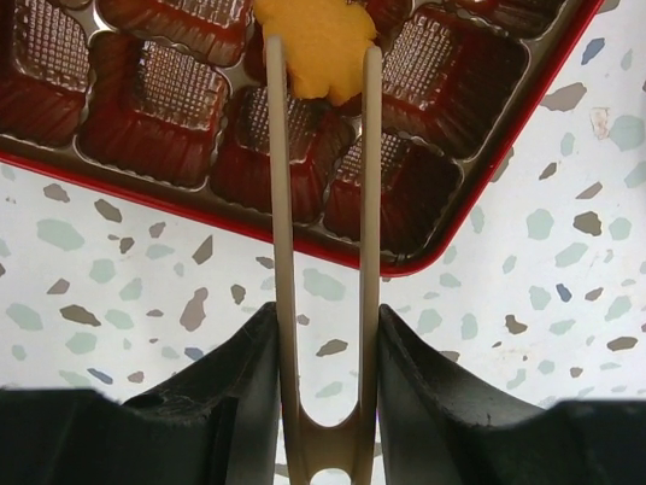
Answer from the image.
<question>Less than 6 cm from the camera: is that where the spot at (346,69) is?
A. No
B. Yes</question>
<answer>A.</answer>
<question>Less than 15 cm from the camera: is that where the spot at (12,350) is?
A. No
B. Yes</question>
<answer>A.</answer>
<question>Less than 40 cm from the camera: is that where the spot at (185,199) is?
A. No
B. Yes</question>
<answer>B.</answer>
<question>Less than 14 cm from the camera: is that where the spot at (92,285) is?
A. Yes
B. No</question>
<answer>B.</answer>
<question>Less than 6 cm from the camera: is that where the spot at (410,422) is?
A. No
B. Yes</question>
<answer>A.</answer>
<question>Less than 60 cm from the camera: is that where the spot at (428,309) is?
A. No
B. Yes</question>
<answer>B.</answer>
